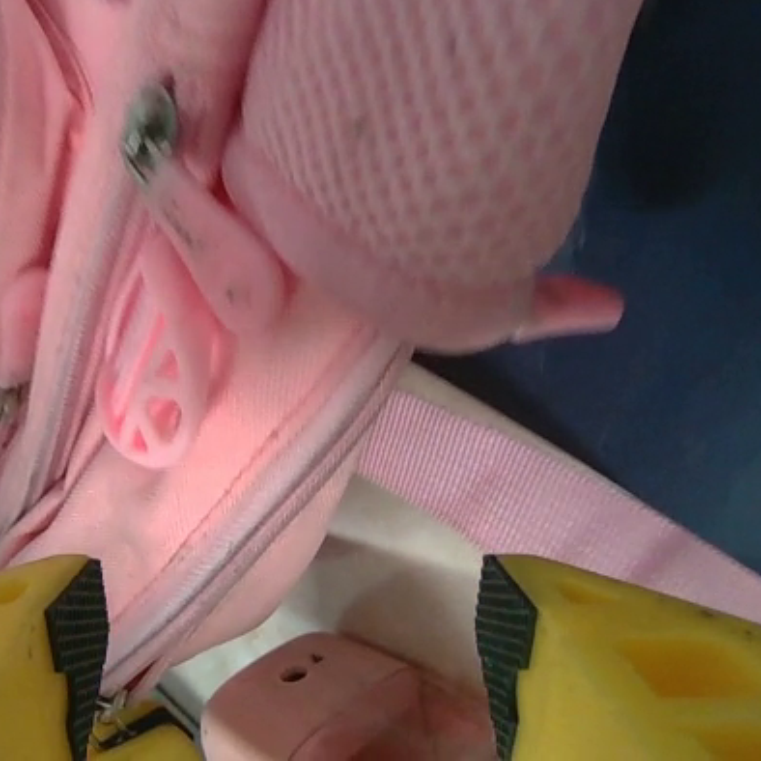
How far is the pink strap at (541,501) beyond where the jaws currently end, along the gripper axis in cm?
In the pointing direction, the distance still to close between the jaws and the pink strap at (541,501) is 6.3 centimeters.

Align with the pink strap at (541,501): left or right?
The lateral correction needed for the pink strap at (541,501) is to the right.

